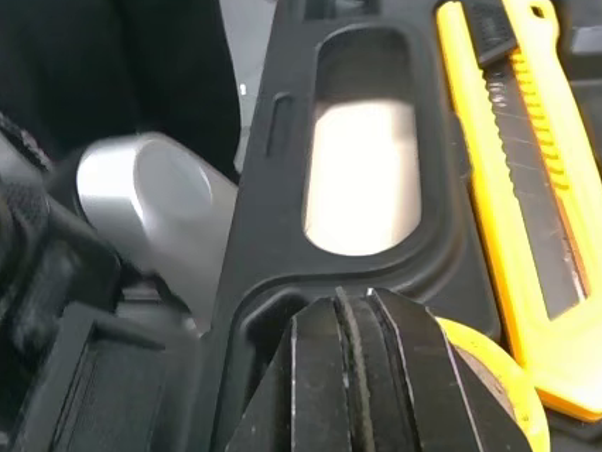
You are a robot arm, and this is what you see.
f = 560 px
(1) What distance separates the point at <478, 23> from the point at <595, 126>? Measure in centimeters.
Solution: approximately 4.9 cm
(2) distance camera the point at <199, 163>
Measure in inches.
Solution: approximately 14.9 in
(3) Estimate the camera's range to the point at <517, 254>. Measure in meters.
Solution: approximately 0.106 m
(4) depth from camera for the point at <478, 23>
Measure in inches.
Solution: approximately 6.0 in
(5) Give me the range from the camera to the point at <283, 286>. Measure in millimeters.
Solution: approximately 107 mm
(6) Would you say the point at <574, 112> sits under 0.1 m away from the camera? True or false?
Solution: false
